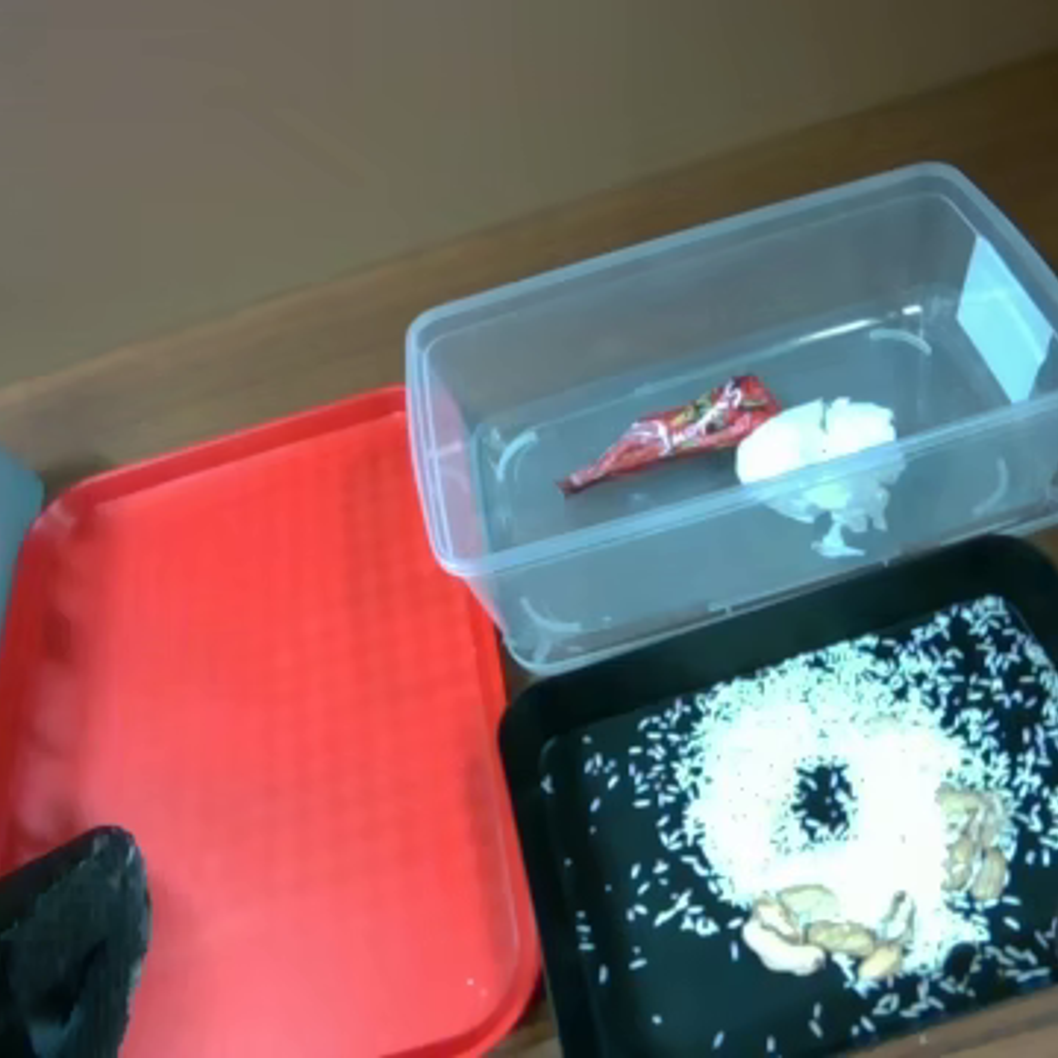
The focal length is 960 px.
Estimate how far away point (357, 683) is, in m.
0.515
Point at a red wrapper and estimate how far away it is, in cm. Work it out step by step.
Location: (700, 427)
Edges: (560, 487), (770, 396)
Apparent span = √((770 - 560)² + (487 - 396)²) = 229 px
True span ≈ 13.2 cm
Depth = focal length · true span / apparent span = 960 · 13.2 / 229 = 55.3 cm
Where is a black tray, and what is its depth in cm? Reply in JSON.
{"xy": [718, 994], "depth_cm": 39.2}
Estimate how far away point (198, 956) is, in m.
0.444
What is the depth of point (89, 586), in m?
0.595
